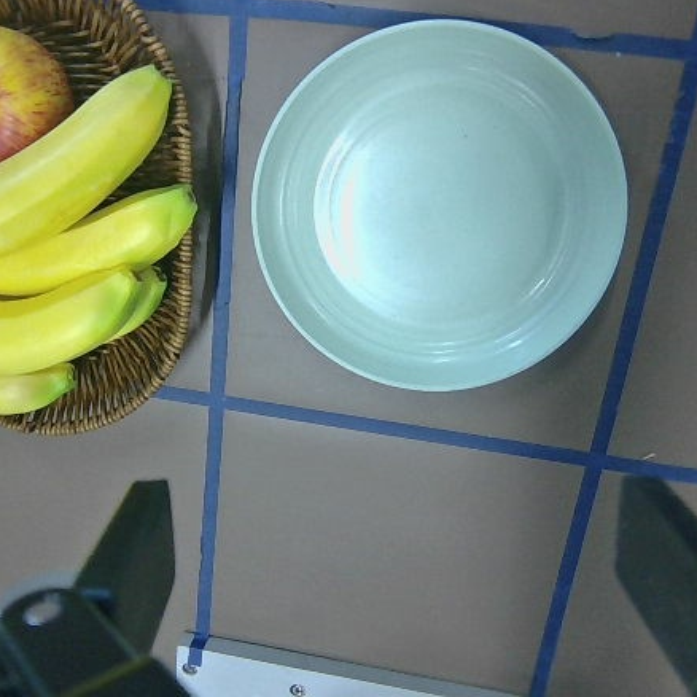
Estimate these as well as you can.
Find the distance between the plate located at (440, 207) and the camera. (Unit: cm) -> 40.8 cm.
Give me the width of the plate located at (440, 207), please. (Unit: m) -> 0.196 m.
